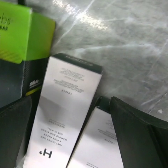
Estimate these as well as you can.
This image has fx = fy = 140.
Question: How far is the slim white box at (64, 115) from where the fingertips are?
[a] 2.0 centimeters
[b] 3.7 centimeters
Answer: a

